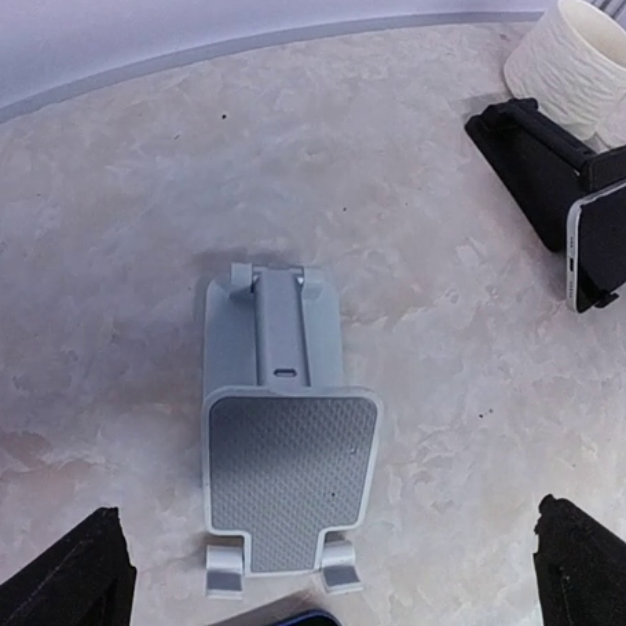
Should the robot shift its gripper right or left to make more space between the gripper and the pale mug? left
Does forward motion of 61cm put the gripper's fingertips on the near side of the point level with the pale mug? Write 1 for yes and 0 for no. 0
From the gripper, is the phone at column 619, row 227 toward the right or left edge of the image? right
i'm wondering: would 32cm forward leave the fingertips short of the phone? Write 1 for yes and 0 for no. 0
